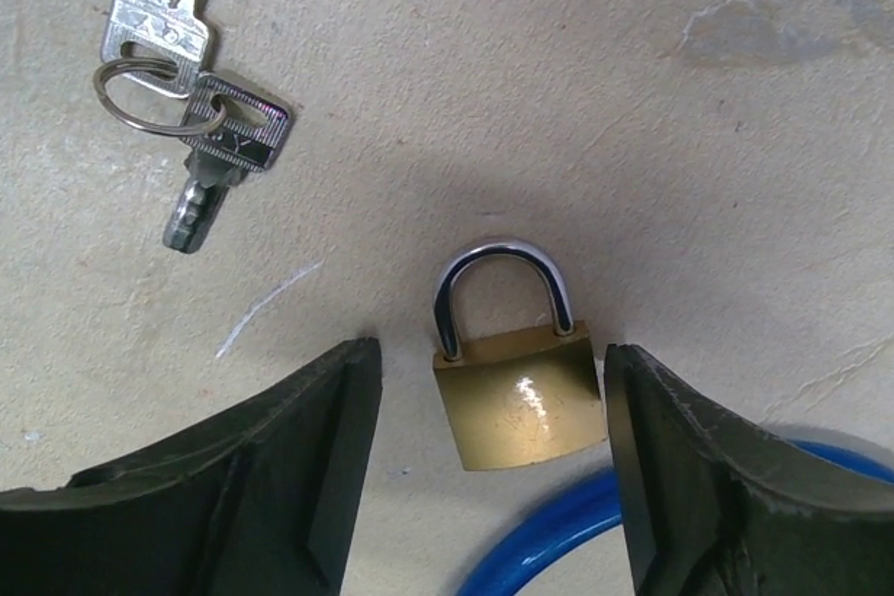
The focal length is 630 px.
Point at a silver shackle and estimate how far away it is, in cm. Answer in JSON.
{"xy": [495, 247], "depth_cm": 14.1}
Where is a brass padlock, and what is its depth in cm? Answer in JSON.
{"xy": [517, 377], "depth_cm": 14.4}
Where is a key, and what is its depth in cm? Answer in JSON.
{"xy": [154, 15], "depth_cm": 11.5}
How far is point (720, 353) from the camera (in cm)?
15.9
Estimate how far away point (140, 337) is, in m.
0.14
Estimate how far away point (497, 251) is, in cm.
14.1
